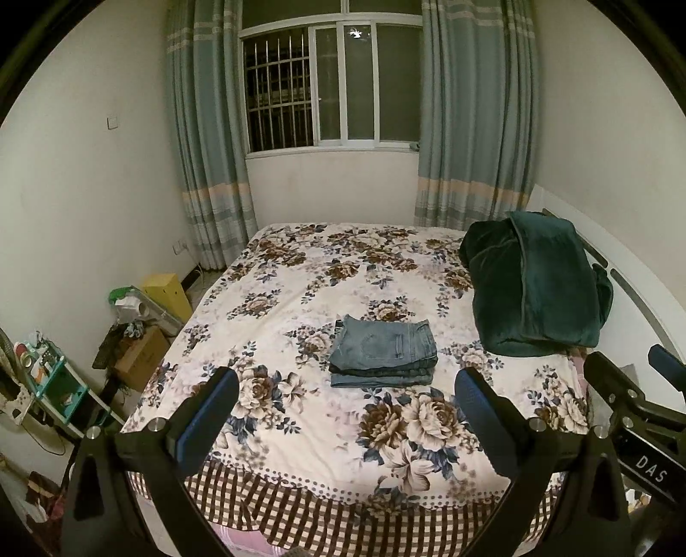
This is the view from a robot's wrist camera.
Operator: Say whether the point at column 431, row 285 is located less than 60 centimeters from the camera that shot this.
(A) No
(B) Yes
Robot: A
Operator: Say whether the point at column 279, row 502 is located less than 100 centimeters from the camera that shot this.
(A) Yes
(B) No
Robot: A
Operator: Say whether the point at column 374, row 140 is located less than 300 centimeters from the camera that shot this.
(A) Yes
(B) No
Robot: A
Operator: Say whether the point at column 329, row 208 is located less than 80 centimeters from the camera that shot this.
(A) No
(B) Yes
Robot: A
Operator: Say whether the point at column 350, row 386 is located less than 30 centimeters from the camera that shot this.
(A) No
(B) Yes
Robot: A
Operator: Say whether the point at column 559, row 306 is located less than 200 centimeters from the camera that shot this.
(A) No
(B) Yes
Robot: B
